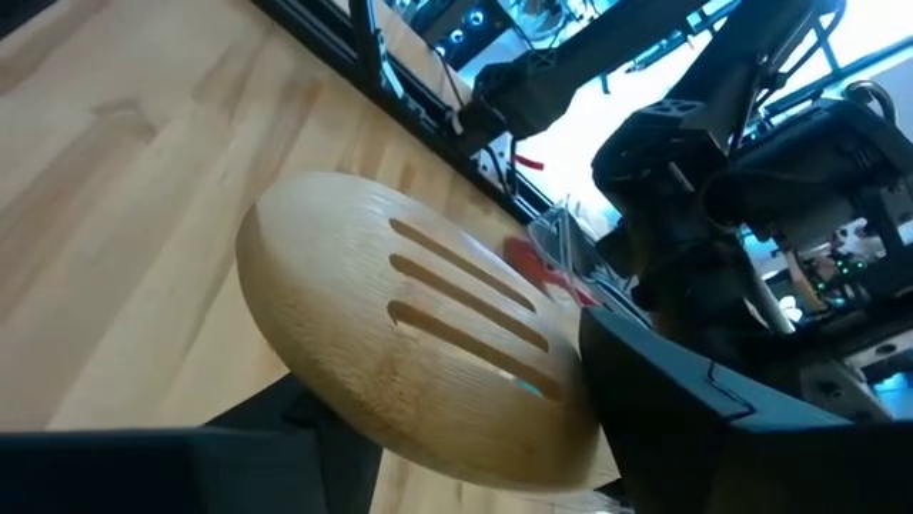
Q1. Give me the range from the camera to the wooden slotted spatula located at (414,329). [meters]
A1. Maybe 0.073 m.

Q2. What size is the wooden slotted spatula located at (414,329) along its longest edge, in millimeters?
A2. Somewhere around 76 mm.

